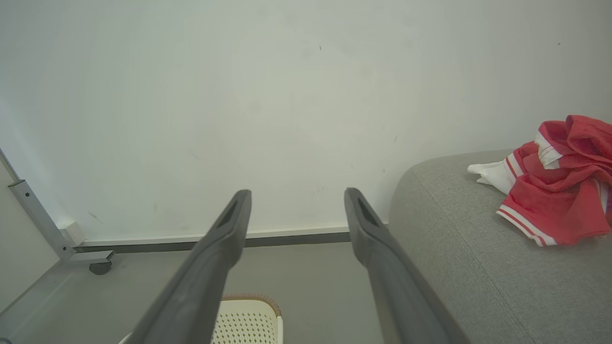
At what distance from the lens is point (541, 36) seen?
47.5 cm

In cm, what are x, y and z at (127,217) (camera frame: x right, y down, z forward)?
(-60.2, 9.3, 77.8)

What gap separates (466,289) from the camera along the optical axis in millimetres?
281

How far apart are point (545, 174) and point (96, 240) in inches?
47.38

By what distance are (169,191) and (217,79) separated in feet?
1.241

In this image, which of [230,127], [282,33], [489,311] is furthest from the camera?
[230,127]

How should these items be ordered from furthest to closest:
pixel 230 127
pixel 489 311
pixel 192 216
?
1. pixel 192 216
2. pixel 230 127
3. pixel 489 311

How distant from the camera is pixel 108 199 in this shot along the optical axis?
0.749 meters

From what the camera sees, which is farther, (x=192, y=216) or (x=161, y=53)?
(x=192, y=216)

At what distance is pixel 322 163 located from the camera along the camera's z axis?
2.141 ft

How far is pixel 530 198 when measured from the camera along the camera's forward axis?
0.279 meters

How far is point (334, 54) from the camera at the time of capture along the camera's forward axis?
0.528 m

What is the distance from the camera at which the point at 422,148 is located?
61.4cm

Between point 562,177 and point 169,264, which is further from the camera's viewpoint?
point 169,264

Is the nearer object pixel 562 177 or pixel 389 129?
pixel 562 177

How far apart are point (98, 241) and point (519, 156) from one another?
1.196m

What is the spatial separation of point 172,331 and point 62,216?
1.100m

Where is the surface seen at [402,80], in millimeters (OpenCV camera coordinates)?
(225, -256, 543)

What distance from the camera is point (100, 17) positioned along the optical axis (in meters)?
0.515

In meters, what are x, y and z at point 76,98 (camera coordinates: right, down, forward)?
(-0.616, -0.246, 0.605)

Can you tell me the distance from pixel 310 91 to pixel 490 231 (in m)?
0.459

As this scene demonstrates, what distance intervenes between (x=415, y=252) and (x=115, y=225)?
0.933m

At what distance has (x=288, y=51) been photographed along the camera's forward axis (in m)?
0.531
